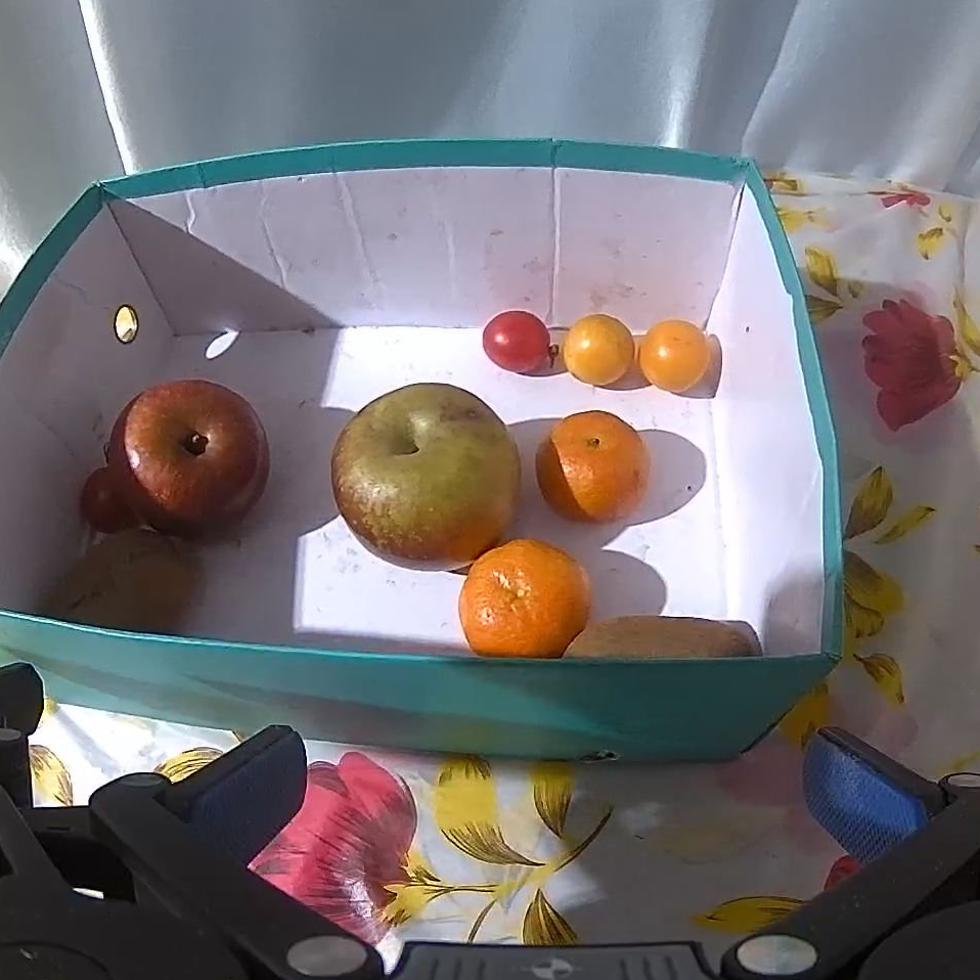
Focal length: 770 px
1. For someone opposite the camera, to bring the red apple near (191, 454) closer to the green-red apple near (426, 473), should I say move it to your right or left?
left
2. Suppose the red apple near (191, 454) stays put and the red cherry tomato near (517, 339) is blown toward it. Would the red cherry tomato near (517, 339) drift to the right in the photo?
no
